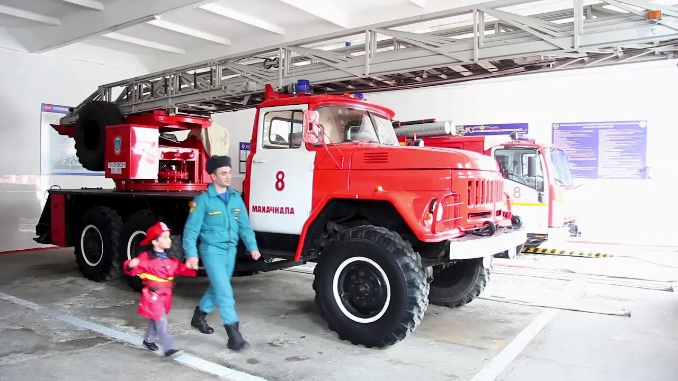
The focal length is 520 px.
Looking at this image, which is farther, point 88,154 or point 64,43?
point 64,43

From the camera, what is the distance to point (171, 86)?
7.39 m

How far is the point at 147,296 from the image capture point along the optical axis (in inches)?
162

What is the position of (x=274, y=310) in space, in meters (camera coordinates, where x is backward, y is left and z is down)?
(-5.80, 0.72, 1.34)

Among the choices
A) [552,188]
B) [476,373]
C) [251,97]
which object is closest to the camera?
[476,373]

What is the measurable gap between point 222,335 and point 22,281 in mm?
4234

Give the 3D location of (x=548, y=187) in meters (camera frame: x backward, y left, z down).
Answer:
(-8.69, -3.50, -0.05)

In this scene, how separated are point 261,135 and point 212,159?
3.30ft

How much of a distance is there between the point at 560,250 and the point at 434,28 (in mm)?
4896

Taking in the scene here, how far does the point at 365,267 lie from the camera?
14.8 feet

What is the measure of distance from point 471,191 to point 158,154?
4.78 m

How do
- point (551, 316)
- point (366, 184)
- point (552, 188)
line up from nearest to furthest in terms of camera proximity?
point (366, 184)
point (551, 316)
point (552, 188)

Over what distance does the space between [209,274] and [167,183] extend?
3692mm

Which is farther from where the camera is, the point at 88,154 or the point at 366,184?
the point at 88,154

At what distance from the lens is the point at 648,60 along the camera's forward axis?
4.82 m

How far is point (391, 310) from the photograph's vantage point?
170 inches

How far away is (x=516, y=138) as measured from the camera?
9.11m

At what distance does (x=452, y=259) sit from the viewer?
427 centimetres

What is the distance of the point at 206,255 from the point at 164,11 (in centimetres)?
500

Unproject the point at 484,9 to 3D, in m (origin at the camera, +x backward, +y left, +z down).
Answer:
(-4.88, -1.37, -1.70)

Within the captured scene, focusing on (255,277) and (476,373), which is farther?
(255,277)

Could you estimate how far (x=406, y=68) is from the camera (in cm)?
521

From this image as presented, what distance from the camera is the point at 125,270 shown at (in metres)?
4.15
